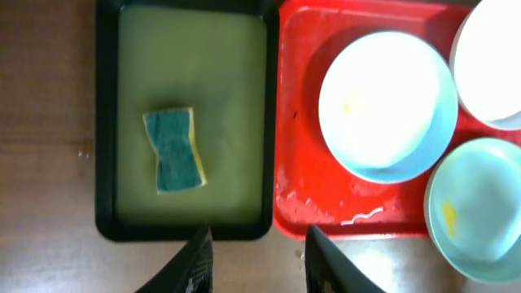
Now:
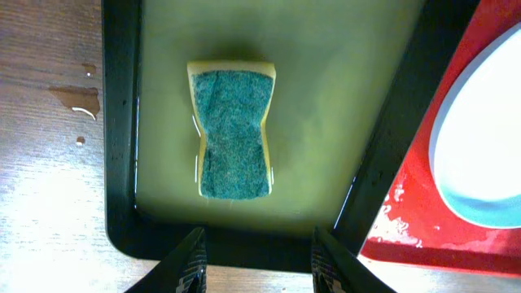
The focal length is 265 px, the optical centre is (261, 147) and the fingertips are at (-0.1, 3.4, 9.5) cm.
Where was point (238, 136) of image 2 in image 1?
[175, 148]
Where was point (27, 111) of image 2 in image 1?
[49, 160]
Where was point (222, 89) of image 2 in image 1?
[161, 121]
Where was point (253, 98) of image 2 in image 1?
[179, 123]
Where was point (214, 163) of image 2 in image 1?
[163, 168]
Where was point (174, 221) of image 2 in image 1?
[143, 223]
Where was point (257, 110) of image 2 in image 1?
[183, 130]
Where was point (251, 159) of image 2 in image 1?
[186, 162]
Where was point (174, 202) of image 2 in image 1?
[142, 208]
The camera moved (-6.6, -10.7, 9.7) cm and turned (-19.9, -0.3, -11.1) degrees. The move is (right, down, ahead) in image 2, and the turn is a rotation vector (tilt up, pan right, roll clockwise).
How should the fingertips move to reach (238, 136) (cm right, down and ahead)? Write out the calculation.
Same point in image 1: (175, 148)
Lens distortion: small
Corrected for the turn = (175, 148) rotated by (19.9, 0.3, 11.1) degrees = (181, 35)
Shift in y = 35 - 136 = -101 px
Pixels from centre = 35 - 147 = -112 px
Depth = (focal length · move down - pixels from centre · move ahead) / shift = (265 · (-10.7) - (-112) · 9.7) / (-101) = (-2835.5 - (-1086.4)) / (-101) = -1749.1 / (-101) = 17.3 cm
Right of the camera = (x - centre x) · depth / focal length = (238 - 261) · 17.3 / 265 = -1.5 cm
Down from the camera = (y - centre y) · depth / focal length = (136 - 147) · 17.3 / 265 = -0.7 cm
Offset = (right, down, depth) - fingertips = (-1.5, -0.7, 17.3) - (-0.1, 3.4, 9.5) = (-1.4, -4.1, 7.8) cm
Between the fingers? no
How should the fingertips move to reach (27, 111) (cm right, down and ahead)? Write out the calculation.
Same point in image 1: (49, 160)
Lens distortion: small
Corrected for the turn = (49, 160) rotated by (19.9, 0.3, 11.1) degrees = (47, 21)
Shift in y = 21 - 111 = -90 px
Pixels from centre = 21 - 147 = -126 px
Depth = (focal length · move down - pixels from centre · move ahead) / shift = (265 · (-10.7) - (-126) · 9.7) / (-90) = (-2835.5 - (-1222.2)) / (-90) = -1613.3 / (-90) = 17.9 cm
Right of the camera ≈ -16.1 cm
Down from the camera ≈ -2.4 cm
Offset = (right, down, depth) - fingertips = (-16.1, -2.4, 17.9) - (-0.1, 3.4, 9.5) = (-16.0, -5.8, 8.4) cm
Between the fingers? no
